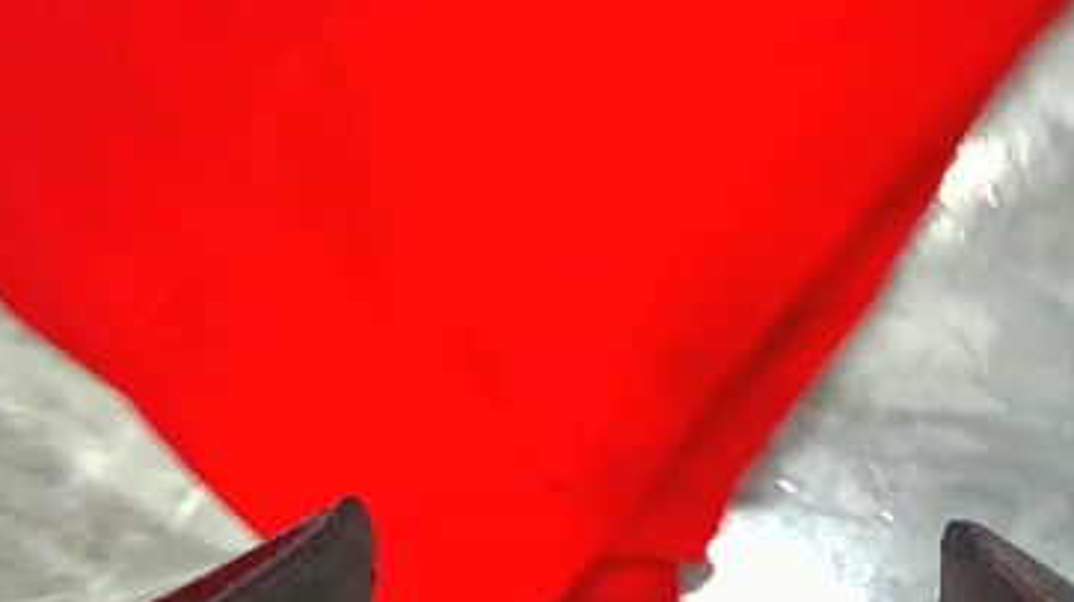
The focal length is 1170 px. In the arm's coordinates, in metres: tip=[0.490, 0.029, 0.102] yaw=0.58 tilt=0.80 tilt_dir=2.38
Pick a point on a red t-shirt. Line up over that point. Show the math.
Red t-shirt: pixel (440, 102)
Going straight down, the gripper lands at: (760, 456)
Offset right in the image ≈ -0.058 m
Offset up in the image ≈ 0.065 m
Image right, in the arm's axes = (cos(yaw), sin(yaw)) = (cos(0.58), sin(0.58)) = (0.836, 0.548)
Image up, in the arm's axes = (-sin(yaw), cos(yaw)) = (-0.548, 0.836)
Move = offset right × image right + offset up × image up = -0.058 × (0.836, 0.548) + 0.065 × (-0.548, 0.836) = (-0.084, 0.023) m
New position = tip + move = (0.490, 0.029) + (-0.084, 0.023) = (0.406, 0.052) m
Length of the move = √((-0.084)² + 0.023²) = 0.087 m
Already lined up (within 0.02 m)? 0.087 ≥ 0.02, so no
